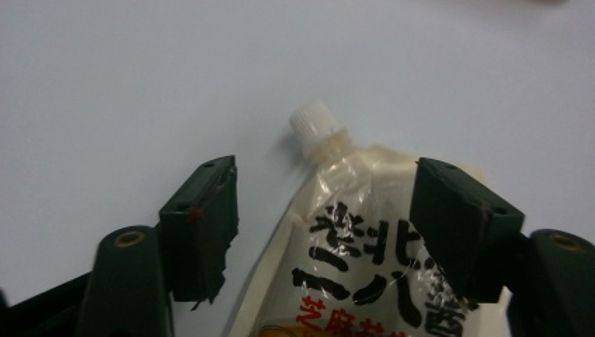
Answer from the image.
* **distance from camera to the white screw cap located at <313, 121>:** 5.0 in
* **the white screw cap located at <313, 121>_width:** 0.6 in
